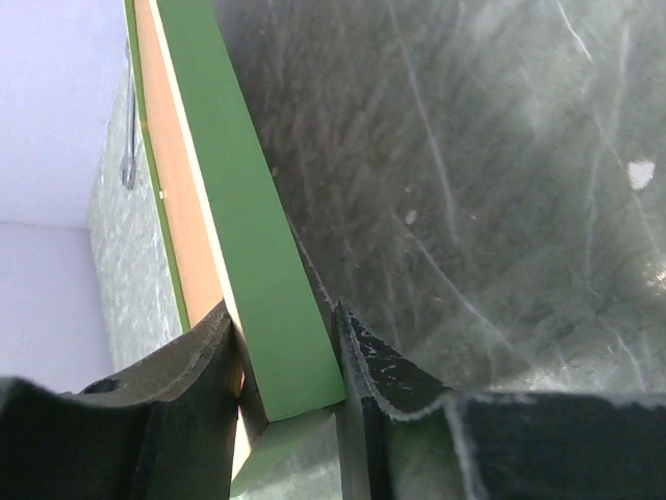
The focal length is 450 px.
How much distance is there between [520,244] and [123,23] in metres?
0.666

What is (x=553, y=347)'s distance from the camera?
190mm

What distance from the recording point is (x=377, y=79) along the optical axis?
0.268 metres

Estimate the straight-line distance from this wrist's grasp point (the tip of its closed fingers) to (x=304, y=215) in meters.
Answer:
0.177

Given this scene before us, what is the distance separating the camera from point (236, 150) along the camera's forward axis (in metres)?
0.141

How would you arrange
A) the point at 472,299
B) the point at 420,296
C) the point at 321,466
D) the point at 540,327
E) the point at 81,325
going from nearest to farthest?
the point at 540,327 < the point at 472,299 < the point at 420,296 < the point at 321,466 < the point at 81,325

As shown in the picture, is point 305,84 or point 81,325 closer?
point 305,84

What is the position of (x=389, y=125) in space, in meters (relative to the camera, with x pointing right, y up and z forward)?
(0.032, 0.071, 0.260)

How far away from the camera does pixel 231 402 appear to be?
0.394 feet

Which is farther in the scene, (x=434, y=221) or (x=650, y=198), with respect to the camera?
(x=434, y=221)

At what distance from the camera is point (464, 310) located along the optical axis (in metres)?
0.222

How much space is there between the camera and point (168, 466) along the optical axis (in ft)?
0.223

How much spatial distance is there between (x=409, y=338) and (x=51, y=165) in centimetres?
75.9

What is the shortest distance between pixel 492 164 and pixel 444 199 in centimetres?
3.0

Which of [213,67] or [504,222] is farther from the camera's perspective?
[504,222]

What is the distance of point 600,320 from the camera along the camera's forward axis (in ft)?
0.579

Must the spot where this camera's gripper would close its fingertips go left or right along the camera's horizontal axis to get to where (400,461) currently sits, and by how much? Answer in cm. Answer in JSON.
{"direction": "right", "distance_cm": 2.2}

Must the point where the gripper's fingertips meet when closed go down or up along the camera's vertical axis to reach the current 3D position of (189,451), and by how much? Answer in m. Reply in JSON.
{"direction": "down", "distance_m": 0.018}

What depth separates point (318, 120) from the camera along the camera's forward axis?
308 mm

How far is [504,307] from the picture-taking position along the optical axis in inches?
8.13

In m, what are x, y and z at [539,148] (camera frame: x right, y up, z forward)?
(0.088, 0.043, 0.195)

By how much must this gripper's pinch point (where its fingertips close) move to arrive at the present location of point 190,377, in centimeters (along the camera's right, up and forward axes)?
(-1.3, -0.5, -6.7)

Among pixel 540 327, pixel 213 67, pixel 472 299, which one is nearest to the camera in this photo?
pixel 213 67

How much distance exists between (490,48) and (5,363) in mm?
760

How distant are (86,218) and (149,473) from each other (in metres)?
0.941

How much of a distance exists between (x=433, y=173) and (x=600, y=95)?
3.19 inches

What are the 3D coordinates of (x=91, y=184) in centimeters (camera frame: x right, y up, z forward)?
(-45.5, 12.3, 81.9)
